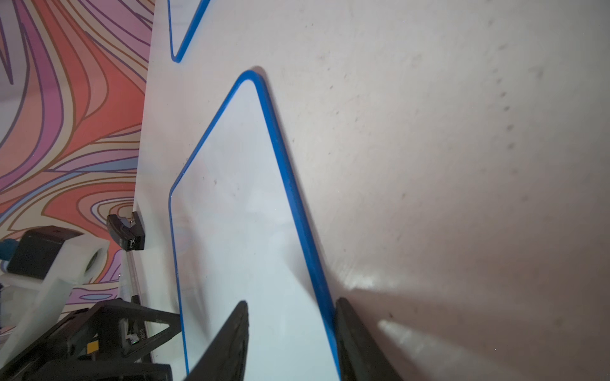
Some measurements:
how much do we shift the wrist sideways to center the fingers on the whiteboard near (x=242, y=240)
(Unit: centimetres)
4.0 centimeters to the left
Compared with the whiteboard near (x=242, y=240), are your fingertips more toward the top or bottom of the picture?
bottom
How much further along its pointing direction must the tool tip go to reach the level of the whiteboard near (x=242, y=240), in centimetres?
approximately 6.3 centimeters
